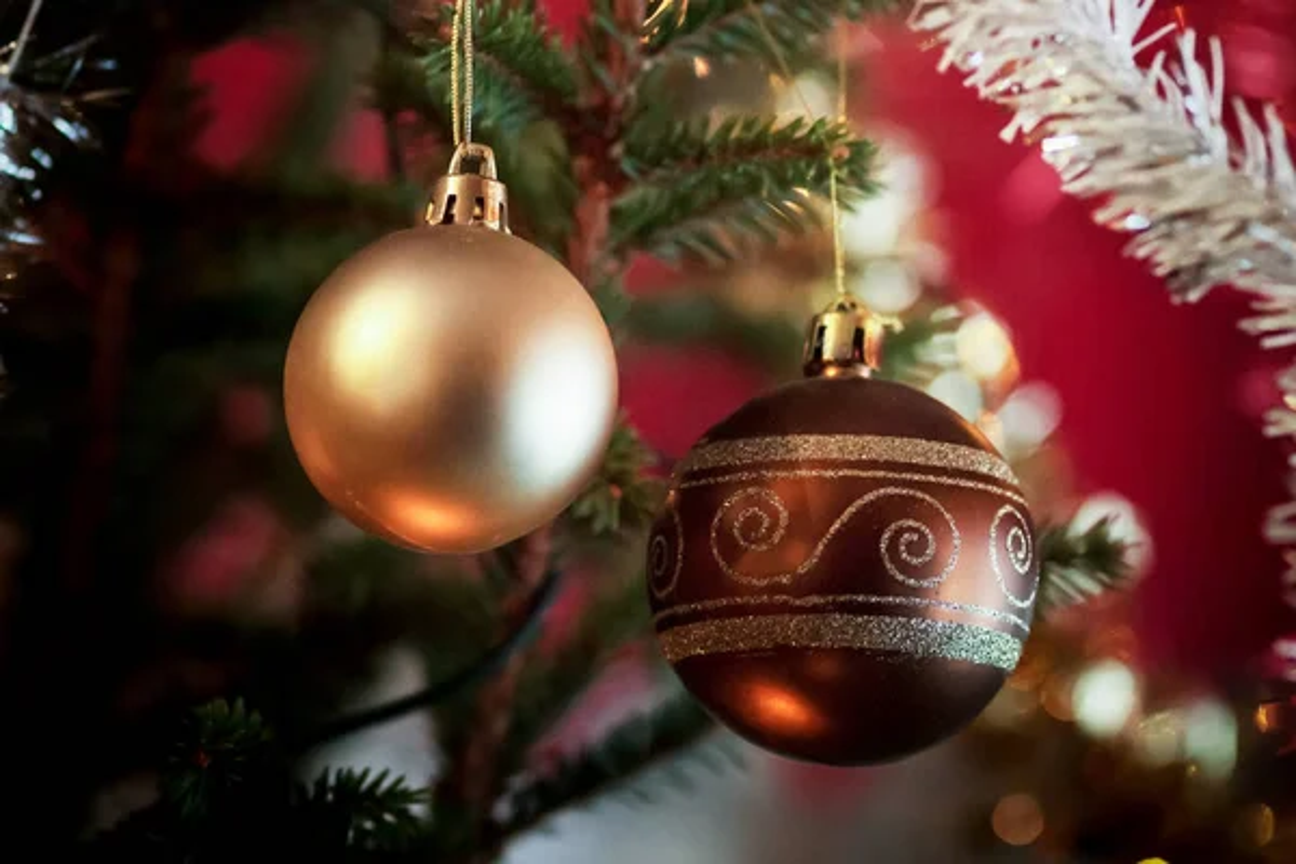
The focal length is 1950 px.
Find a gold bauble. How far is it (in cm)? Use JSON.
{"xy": [452, 381], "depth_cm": 28.3}
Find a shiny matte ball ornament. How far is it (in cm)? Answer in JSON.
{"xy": [843, 567], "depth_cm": 30.1}
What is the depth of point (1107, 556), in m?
0.37
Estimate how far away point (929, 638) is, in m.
0.30
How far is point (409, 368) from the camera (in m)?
0.28
